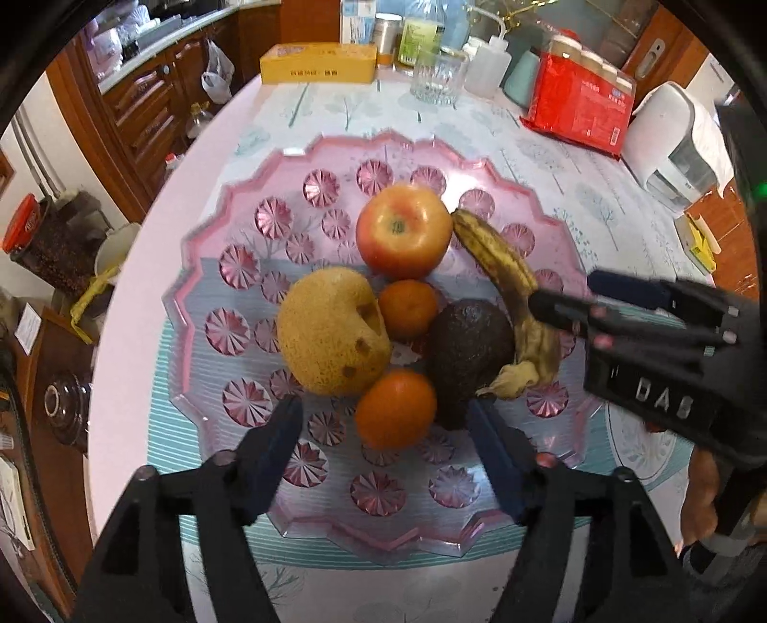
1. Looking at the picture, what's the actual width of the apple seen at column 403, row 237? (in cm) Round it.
roughly 6 cm
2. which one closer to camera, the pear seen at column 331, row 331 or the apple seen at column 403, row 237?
The pear sits closer.
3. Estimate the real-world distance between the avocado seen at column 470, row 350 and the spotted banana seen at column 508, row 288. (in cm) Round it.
I'd say 6 cm.
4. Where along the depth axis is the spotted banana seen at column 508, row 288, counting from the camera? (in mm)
Looks like 180 mm.
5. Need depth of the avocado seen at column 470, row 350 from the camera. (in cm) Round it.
Maybe 16 cm.
